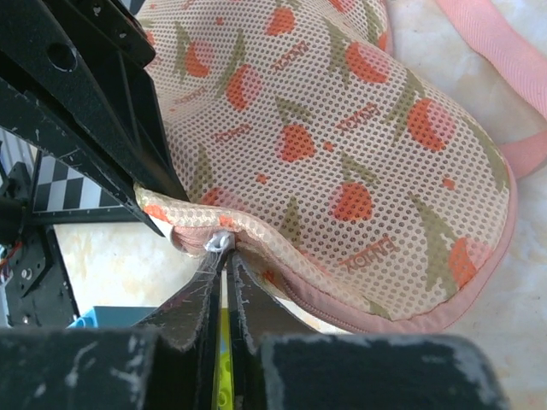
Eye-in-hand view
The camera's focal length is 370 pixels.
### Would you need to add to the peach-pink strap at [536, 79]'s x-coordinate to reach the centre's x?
no

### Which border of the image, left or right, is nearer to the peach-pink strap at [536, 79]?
right

